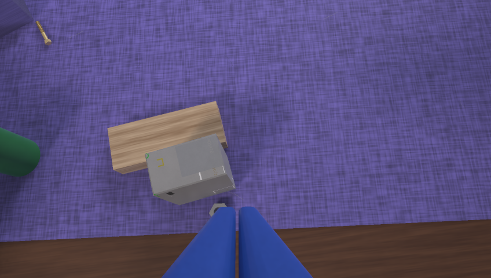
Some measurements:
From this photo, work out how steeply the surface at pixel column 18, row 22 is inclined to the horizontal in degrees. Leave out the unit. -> 90
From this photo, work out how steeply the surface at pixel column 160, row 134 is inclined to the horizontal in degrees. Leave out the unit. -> 0
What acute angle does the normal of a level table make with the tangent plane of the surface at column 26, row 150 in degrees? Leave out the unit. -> 0
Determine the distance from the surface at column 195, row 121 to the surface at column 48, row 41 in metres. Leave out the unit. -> 0.154
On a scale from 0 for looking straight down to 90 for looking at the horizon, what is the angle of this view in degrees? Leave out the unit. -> 16
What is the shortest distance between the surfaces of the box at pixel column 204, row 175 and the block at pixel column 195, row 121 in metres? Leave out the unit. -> 0.007
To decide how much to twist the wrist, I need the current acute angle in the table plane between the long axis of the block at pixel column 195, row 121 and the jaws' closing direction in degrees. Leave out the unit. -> 13
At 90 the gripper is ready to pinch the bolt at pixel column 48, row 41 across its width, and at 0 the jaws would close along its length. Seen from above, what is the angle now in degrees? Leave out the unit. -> 58
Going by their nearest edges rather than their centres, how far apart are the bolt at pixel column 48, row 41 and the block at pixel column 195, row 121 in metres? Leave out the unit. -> 0.106
